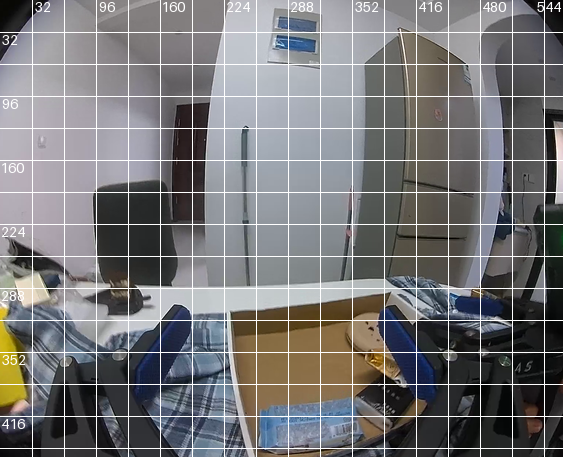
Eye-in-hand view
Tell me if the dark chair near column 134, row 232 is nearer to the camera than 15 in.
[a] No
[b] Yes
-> a
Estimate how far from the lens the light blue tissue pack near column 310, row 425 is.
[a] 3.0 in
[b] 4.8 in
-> b
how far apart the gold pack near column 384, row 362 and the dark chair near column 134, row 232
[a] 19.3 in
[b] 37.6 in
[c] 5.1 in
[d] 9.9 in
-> b
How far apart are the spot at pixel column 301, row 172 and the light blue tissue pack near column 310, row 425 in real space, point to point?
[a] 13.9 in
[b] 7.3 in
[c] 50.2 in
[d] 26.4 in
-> c
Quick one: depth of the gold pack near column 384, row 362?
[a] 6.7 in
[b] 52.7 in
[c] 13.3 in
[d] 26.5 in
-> a
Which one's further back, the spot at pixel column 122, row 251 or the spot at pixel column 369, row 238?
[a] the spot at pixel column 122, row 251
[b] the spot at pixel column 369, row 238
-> b
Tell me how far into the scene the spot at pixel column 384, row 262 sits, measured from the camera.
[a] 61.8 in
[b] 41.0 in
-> b
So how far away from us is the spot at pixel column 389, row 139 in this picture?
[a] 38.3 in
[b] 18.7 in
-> a
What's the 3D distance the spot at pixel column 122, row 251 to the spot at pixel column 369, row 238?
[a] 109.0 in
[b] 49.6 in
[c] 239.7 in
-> b
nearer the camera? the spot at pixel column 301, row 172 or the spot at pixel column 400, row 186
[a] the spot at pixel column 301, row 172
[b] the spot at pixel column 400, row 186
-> b
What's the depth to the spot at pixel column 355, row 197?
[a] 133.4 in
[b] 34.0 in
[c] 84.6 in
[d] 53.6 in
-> d
